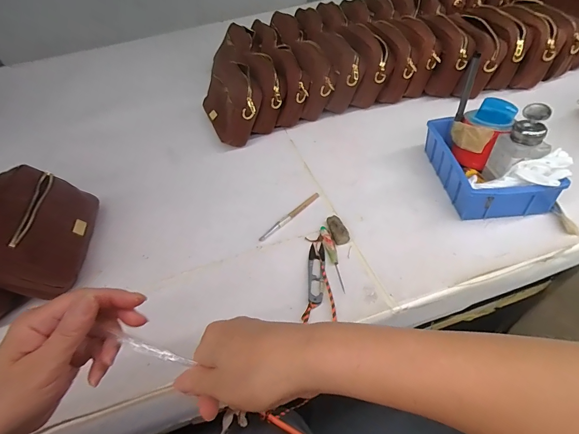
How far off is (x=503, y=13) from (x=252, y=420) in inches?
36.35

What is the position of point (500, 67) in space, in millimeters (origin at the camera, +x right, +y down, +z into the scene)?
(444, -315, 717)

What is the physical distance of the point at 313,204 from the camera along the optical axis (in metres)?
0.559

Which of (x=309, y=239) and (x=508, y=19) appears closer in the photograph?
(x=309, y=239)

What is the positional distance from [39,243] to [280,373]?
1.408 ft

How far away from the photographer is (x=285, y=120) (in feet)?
2.369

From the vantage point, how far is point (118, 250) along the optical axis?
0.535 metres

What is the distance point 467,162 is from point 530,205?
114 millimetres

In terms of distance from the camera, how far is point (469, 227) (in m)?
0.493

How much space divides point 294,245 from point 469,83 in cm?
36.3

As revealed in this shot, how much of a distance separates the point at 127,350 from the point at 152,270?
0.121 meters

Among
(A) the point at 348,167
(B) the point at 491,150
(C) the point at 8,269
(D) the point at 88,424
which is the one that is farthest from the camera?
(A) the point at 348,167

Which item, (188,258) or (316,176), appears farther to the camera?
(316,176)

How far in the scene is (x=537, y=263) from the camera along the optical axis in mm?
449

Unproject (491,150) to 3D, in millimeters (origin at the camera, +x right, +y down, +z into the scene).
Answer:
(314, -103, 528)

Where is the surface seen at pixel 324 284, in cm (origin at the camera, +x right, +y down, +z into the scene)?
(4.7, 8.9, 44.6)

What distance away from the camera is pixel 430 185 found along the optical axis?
56.9 cm

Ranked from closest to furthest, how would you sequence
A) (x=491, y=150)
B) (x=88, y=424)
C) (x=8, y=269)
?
(x=88, y=424)
(x=8, y=269)
(x=491, y=150)

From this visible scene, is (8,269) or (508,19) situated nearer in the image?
(8,269)

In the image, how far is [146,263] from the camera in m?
0.514

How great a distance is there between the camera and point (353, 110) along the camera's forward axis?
77.0cm

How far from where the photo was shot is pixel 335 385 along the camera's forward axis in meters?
0.183

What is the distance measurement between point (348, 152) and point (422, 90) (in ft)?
0.820
